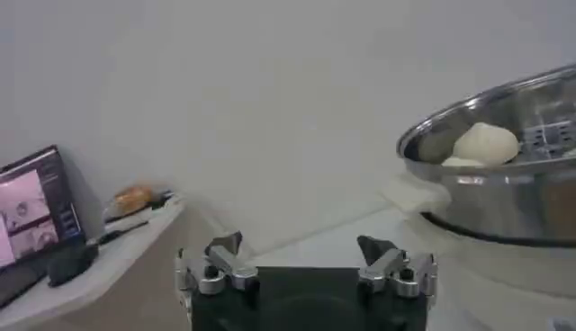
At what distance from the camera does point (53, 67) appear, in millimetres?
698 mm.
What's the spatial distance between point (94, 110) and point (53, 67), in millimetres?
131 mm.
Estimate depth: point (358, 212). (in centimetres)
72 cm.
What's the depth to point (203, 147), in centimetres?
71 cm.
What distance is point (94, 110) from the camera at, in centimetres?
71 cm.
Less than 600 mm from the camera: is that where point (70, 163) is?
No.
